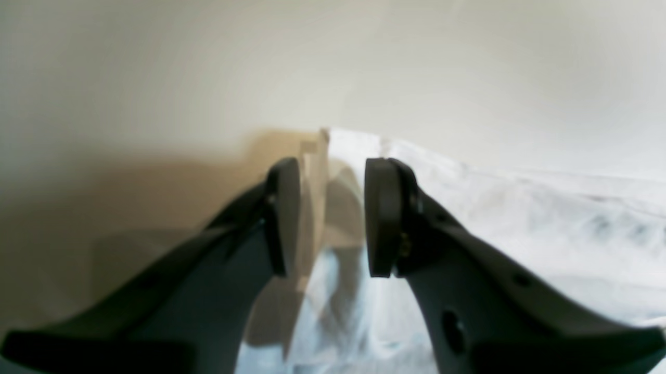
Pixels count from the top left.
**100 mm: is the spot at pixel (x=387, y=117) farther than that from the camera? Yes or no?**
yes

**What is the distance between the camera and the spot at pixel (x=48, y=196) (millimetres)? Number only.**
162

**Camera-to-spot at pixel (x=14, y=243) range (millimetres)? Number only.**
161

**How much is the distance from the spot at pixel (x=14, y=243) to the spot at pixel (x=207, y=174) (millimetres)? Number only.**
120

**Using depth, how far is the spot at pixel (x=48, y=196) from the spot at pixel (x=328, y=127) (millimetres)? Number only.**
169

